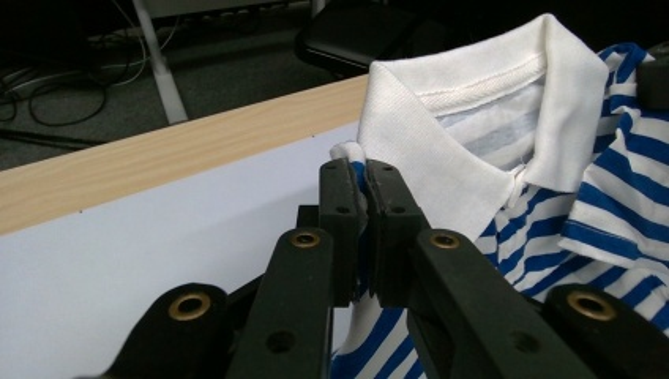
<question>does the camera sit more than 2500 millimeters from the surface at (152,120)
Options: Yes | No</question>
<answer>No</answer>
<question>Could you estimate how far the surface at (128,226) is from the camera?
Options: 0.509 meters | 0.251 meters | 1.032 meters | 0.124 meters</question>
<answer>0.251 meters</answer>
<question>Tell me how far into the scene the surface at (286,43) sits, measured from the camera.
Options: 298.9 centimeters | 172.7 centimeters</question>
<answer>172.7 centimeters</answer>
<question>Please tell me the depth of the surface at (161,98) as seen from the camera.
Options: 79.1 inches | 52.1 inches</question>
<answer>52.1 inches</answer>
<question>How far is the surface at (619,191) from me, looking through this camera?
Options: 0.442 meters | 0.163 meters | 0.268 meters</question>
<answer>0.163 meters</answer>
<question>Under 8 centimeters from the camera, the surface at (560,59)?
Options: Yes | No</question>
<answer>No</answer>
